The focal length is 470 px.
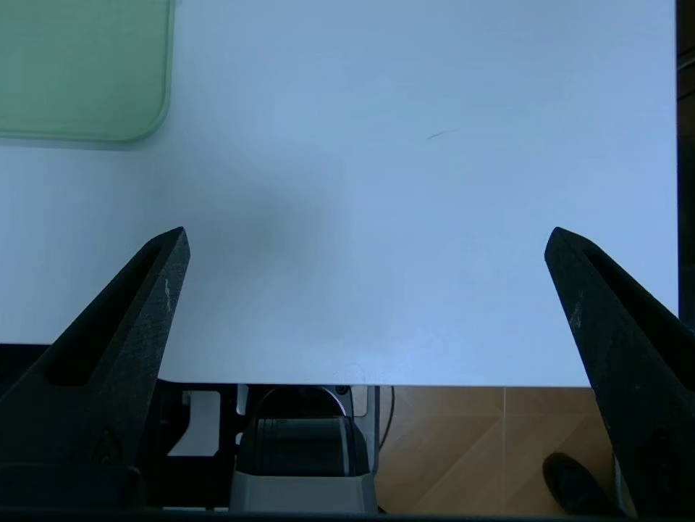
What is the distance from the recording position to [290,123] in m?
0.351

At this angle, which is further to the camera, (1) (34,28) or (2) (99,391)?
(1) (34,28)

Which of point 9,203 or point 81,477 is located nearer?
point 81,477

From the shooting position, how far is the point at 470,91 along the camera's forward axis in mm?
372

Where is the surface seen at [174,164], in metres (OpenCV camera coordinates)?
(-0.127, -0.071, 0.338)

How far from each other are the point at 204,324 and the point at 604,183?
329 mm

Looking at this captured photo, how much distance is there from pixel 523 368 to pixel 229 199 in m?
0.256

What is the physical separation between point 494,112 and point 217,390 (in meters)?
0.312

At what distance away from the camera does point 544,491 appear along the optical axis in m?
1.237

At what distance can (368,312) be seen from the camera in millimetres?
351

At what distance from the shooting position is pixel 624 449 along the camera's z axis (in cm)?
8.7

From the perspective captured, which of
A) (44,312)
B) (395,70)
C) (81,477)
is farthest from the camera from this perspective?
(395,70)

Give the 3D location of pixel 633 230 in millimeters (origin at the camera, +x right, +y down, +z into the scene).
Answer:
(227, -24, 383)

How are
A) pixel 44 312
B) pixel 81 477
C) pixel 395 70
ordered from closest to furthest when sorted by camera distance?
pixel 81 477 < pixel 44 312 < pixel 395 70

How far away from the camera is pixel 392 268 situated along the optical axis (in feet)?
1.165

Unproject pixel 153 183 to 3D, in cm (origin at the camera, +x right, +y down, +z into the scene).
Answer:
(-14.2, -5.7, 33.6)

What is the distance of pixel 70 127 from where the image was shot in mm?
328

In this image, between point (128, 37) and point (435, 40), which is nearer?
point (128, 37)

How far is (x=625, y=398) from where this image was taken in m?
0.087

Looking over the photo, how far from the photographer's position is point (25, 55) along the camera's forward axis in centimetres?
32.6

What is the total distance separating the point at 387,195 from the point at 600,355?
0.890ft

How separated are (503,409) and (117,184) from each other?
3.770 ft

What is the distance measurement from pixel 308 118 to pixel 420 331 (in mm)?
181
